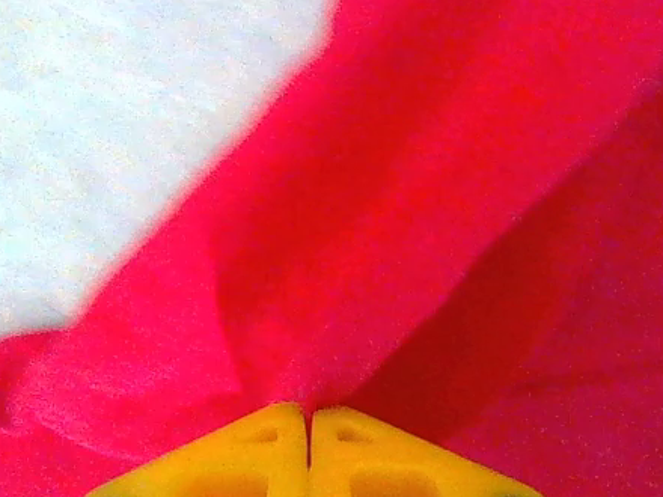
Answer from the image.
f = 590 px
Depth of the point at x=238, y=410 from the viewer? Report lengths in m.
0.12 m
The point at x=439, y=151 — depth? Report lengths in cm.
11 cm
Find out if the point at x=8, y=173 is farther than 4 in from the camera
yep
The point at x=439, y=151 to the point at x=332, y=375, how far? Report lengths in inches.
2 in
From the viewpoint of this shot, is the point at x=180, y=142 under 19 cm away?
yep
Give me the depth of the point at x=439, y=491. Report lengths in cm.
7 cm
